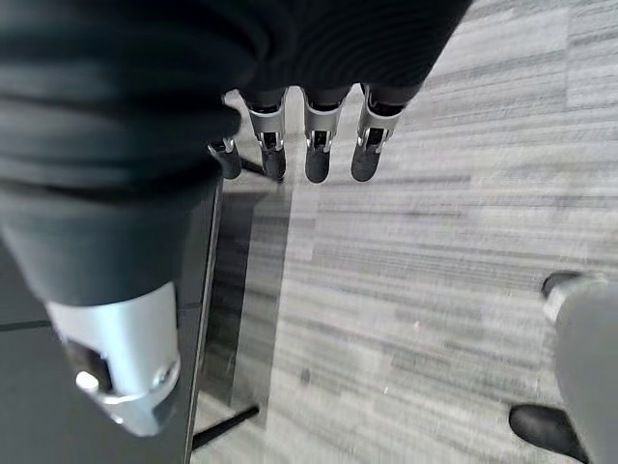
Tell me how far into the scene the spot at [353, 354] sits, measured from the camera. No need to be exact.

It's roughly 69 cm from the lens.

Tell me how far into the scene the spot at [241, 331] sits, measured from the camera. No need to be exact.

It's roughly 91 cm from the lens.

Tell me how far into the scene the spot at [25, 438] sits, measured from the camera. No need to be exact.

It's roughly 42 cm from the lens.

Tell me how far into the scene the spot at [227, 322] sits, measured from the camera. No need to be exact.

It's roughly 95 cm from the lens.

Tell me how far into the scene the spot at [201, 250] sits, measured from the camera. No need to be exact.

It's roughly 62 cm from the lens.

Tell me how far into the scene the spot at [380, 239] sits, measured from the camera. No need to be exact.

It's roughly 67 cm from the lens.

